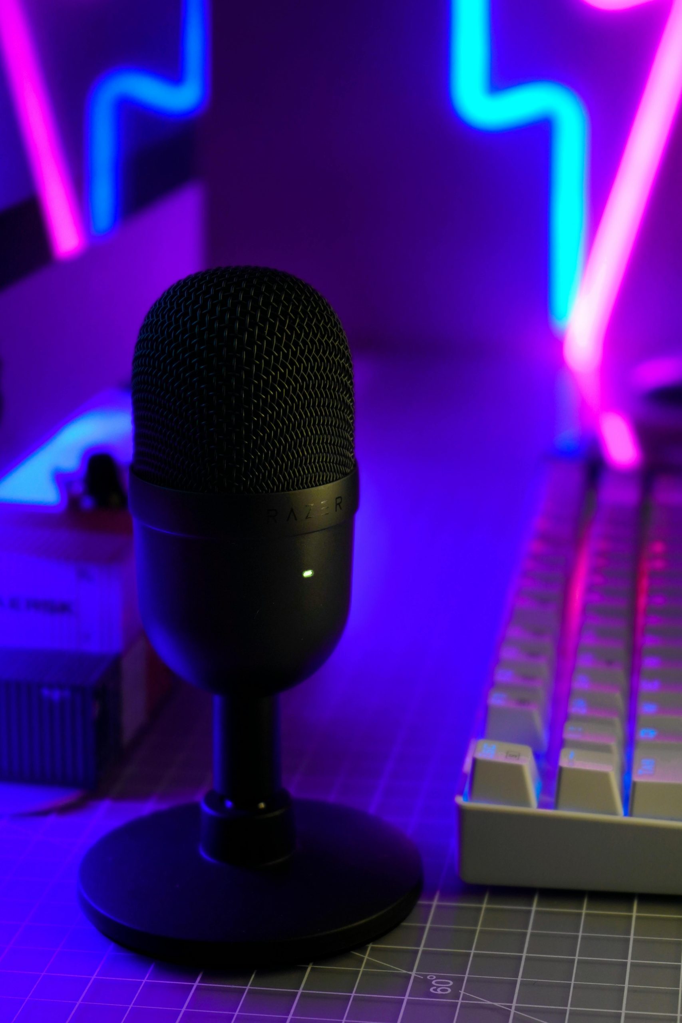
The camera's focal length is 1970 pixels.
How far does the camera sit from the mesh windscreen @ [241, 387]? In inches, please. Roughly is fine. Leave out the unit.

18

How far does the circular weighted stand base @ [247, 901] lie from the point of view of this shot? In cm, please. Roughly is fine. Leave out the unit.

50

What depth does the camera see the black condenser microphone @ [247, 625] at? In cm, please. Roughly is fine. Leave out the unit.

49

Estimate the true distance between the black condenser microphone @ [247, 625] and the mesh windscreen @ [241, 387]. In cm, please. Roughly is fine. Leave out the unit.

6

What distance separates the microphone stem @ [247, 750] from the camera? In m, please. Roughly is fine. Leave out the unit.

0.52

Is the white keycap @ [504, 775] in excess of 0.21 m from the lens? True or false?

true

